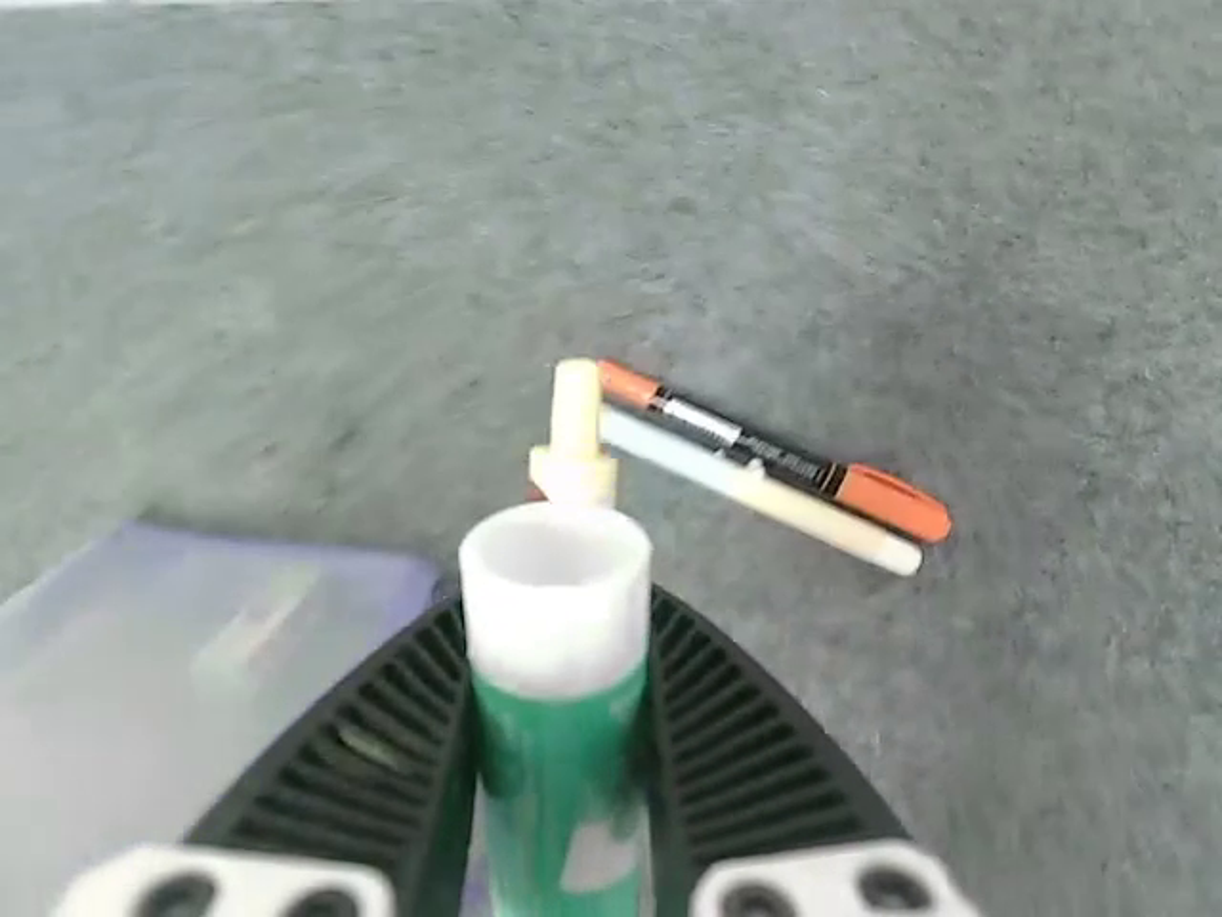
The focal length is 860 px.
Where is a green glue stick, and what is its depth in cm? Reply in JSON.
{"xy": [554, 574], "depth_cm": 10.4}
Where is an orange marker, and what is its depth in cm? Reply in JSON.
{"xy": [860, 488], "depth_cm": 30.2}
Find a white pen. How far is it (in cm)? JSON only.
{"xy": [745, 486], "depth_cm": 30.6}
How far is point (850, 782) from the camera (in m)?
0.09
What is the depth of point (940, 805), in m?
0.29
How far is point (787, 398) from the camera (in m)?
0.31
